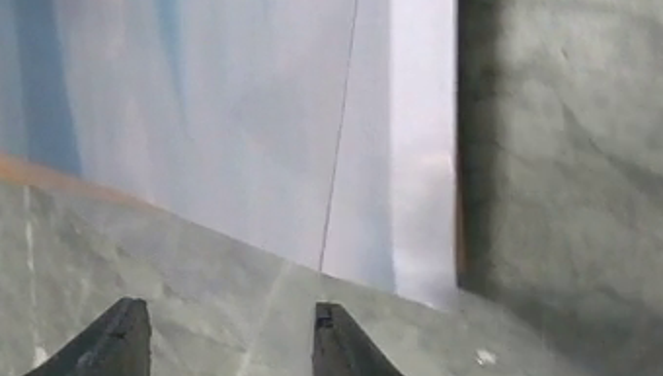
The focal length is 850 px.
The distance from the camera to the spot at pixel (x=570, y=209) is 0.139 m.
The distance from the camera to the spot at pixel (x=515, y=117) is 0.144 m.
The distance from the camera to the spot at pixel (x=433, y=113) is 0.148 m.
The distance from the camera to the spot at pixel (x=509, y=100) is 0.144 m.
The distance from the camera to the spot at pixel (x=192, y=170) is 0.214 m.
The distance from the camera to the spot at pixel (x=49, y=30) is 0.260 m.
